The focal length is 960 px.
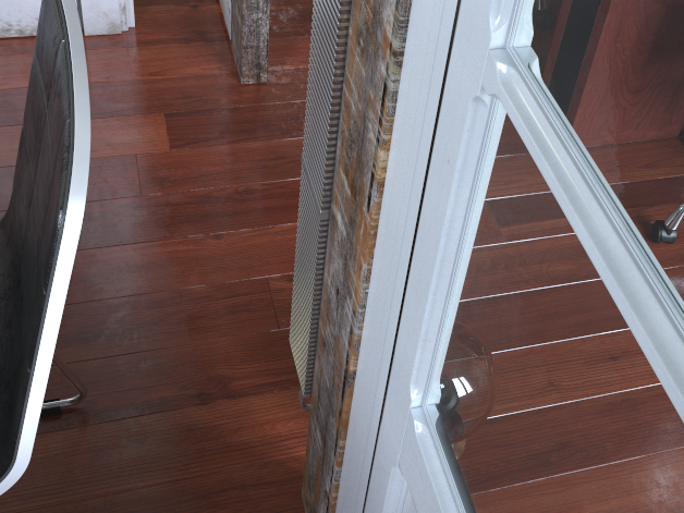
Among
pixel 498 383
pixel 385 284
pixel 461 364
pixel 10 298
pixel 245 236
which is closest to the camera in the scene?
pixel 498 383

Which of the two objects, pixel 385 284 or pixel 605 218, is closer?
pixel 605 218

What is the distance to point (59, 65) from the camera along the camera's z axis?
3.51ft

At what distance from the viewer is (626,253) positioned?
0.55 meters

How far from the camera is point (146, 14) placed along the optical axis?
2697 millimetres

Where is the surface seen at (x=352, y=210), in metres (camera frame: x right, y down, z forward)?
(0.01, -0.05, 1.11)

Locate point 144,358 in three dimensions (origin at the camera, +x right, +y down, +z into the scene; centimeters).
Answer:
(-38, 19, 192)

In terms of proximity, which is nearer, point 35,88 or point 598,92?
point 598,92

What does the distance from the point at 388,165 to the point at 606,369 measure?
0.42 meters

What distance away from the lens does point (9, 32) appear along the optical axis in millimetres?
2555

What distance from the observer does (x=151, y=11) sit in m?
2.71

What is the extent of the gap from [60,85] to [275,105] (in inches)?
56.8

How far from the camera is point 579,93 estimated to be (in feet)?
1.92

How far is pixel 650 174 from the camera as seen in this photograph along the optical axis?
52 centimetres

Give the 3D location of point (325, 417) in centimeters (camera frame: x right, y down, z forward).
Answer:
(-2, 23, 144)

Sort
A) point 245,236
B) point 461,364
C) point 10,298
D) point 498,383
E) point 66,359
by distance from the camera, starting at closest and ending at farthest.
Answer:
point 498,383 < point 461,364 < point 10,298 < point 66,359 < point 245,236

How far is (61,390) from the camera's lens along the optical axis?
1.86 metres

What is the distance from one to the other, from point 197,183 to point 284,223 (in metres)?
0.24

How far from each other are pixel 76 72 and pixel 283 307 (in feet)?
3.43

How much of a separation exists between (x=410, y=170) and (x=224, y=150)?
1.48 m

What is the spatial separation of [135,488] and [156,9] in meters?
1.48

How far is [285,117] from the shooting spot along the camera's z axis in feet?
8.02

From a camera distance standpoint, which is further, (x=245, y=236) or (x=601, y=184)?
(x=245, y=236)
